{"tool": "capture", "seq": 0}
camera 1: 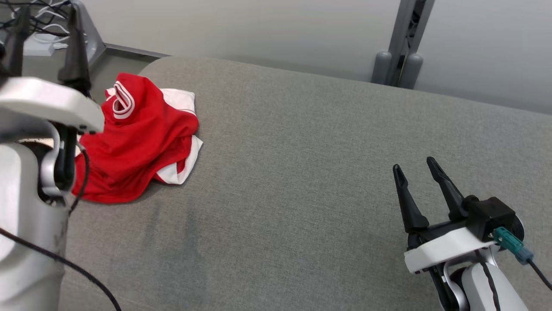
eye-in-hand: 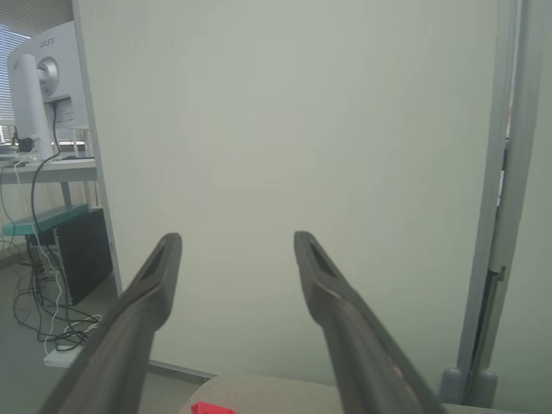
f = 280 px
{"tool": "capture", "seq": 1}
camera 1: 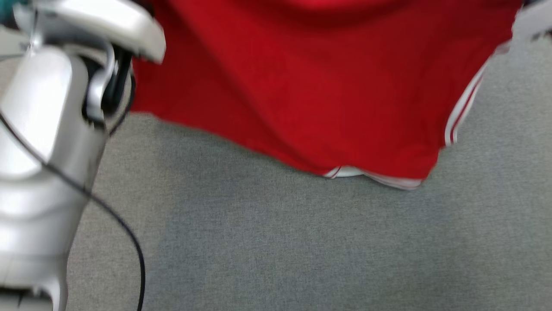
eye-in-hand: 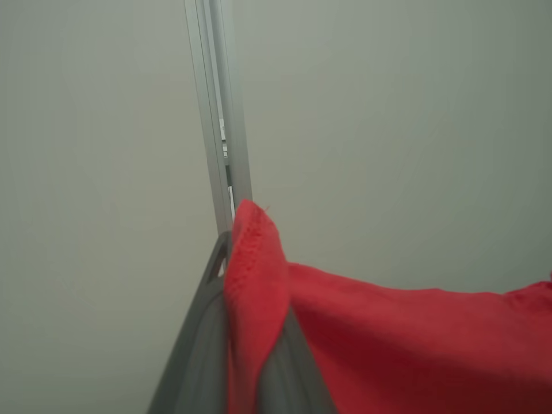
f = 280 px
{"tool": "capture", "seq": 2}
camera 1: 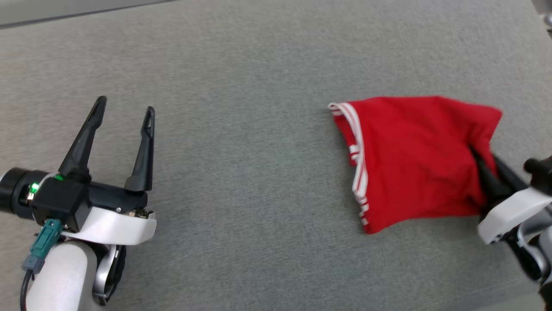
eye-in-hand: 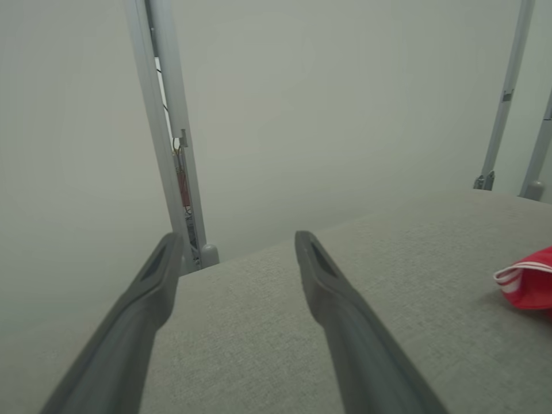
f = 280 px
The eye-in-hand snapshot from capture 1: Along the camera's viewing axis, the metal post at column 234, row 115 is 50.2 cm out.
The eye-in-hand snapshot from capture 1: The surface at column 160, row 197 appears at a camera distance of 46.5 cm.
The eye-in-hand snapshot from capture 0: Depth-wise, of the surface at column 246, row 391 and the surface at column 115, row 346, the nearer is the surface at column 115, row 346.
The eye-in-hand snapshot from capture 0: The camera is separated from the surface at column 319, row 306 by 8.1 cm.
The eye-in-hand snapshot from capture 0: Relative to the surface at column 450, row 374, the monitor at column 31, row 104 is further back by 11.2 cm.
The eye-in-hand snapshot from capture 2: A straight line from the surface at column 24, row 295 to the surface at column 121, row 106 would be 39.5 cm long.
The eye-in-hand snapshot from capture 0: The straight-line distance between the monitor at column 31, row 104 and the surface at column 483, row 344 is 140.6 cm.
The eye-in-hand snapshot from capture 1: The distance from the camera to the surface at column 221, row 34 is 46.5 cm.
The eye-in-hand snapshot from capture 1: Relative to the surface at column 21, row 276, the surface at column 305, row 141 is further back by 17.1 cm.
